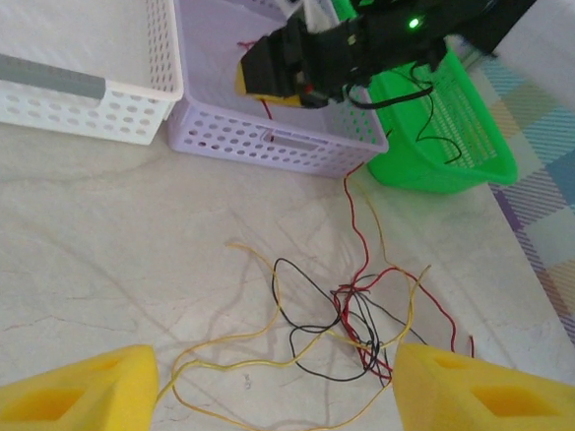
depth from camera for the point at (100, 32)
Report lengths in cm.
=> The distance between the lens and the point at (100, 32) is 42.2 cm.
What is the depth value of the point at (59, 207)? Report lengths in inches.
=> The camera sees the point at (59, 207) at a depth of 12.3 in.
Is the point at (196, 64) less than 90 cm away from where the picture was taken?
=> yes
